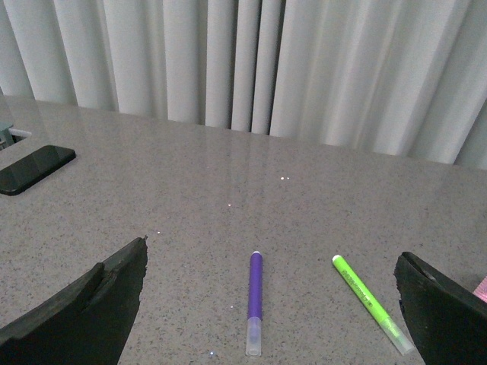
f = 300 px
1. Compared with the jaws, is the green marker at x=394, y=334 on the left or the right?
From what I can see, right.
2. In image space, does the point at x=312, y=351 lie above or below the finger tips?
The point at x=312, y=351 appears below the finger tips in the picture.
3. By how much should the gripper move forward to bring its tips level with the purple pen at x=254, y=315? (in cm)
The purple pen at x=254, y=315: 13.5 centimeters.
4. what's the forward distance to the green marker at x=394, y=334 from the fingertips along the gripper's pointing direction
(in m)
Something like 0.120 meters.
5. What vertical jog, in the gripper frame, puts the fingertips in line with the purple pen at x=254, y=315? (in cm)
Go 21.3 centimeters down.
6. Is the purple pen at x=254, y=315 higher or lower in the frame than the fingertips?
The purple pen at x=254, y=315 is lower in the frame.
